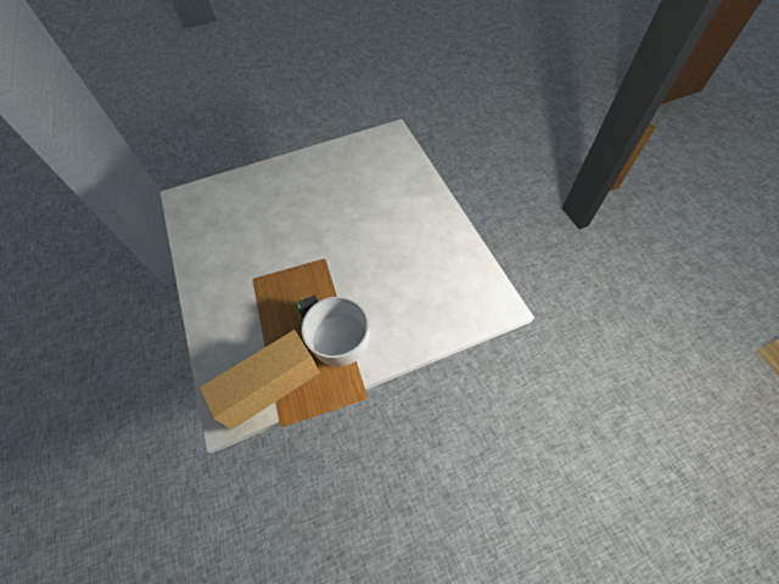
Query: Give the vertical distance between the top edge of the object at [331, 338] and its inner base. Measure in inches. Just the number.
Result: 3
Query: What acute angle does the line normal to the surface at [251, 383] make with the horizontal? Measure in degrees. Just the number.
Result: 90
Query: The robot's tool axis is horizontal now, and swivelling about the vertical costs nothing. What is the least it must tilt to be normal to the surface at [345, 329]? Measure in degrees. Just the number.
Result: 90
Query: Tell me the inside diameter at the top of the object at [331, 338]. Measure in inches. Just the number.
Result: 6
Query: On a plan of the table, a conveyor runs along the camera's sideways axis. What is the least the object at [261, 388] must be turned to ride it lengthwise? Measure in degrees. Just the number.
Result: 35
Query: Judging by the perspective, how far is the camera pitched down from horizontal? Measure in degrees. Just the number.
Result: 60
